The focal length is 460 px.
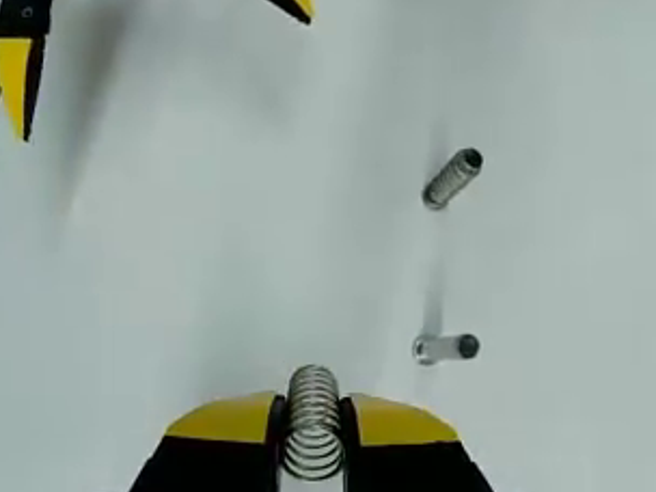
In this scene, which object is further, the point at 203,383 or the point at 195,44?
the point at 195,44

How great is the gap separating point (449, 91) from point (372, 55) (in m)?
0.059

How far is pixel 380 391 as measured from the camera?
0.237m

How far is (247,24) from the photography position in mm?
285

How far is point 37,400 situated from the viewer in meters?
0.209

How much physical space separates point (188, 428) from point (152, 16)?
291 millimetres

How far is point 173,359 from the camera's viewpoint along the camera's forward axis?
8.94 inches

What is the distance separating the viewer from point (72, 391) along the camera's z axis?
0.701 feet

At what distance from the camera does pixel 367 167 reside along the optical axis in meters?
0.268

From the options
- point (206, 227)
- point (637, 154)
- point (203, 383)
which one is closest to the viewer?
point (203, 383)

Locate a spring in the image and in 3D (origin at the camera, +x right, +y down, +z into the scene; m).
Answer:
[311, 419], at (-0.004, 0.045, 0.111)

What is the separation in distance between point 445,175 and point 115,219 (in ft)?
0.601

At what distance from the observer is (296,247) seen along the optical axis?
25.1 cm

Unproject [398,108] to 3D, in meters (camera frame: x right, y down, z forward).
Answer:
(0.046, -0.087, 0.282)

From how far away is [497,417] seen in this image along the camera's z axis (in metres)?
0.240

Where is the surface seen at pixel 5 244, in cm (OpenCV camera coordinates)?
(-19.3, 0.4, 22.7)

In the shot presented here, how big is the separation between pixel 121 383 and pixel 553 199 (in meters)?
0.286

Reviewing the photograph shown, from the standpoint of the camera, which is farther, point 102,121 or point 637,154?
point 637,154
